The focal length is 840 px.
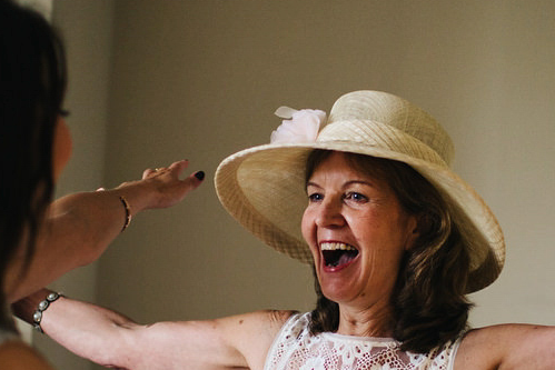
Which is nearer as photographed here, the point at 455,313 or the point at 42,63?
the point at 42,63

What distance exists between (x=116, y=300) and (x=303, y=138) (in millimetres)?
1662

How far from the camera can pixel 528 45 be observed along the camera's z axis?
9.39 ft

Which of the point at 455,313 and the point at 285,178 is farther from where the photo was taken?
the point at 285,178

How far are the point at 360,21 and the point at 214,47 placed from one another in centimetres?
52

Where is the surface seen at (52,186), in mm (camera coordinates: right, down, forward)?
(-210, 2, 813)

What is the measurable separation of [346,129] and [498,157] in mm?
1571

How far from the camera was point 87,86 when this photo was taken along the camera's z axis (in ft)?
9.03

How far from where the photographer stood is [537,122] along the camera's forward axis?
2836mm

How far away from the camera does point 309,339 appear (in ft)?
4.73

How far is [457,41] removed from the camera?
2890 millimetres

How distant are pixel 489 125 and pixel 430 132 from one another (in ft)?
4.87

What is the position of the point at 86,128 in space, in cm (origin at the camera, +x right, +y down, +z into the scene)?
(-60, -18, 274)

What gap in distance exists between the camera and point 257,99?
2946mm

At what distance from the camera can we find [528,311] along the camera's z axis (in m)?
2.77

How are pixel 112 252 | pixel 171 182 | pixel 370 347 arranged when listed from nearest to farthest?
pixel 370 347
pixel 171 182
pixel 112 252

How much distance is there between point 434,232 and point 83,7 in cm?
163

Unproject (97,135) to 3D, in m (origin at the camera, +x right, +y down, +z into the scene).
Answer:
(-0.59, -0.16, 2.87)

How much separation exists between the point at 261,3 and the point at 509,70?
89 cm

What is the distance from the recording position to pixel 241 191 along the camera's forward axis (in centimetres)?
173

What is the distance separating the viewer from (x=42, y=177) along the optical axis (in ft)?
2.55

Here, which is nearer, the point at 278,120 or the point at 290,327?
the point at 290,327

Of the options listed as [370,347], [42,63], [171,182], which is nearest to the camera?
[42,63]
